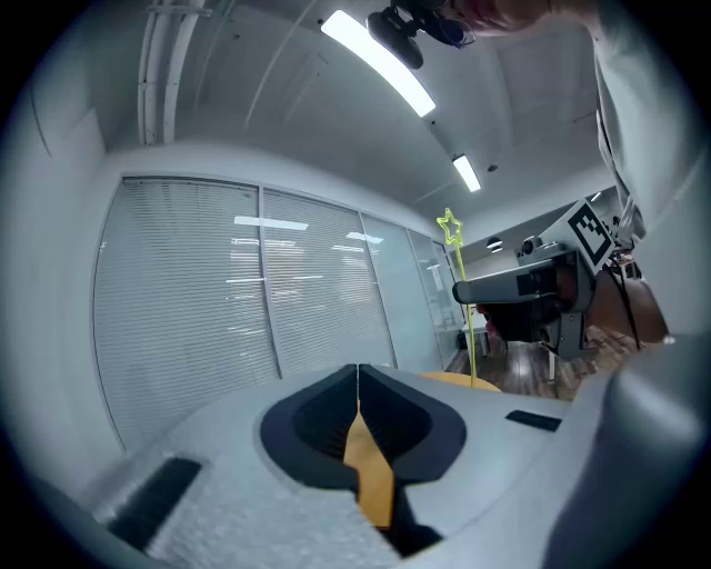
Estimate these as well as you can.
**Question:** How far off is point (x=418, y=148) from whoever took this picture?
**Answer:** 2060mm

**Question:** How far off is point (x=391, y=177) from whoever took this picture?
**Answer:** 2588mm

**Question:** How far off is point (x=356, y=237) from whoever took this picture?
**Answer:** 1674mm

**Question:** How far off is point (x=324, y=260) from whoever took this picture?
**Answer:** 1360mm

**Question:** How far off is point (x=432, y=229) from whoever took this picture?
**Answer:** 3306mm

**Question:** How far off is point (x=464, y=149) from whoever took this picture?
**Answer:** 2109mm

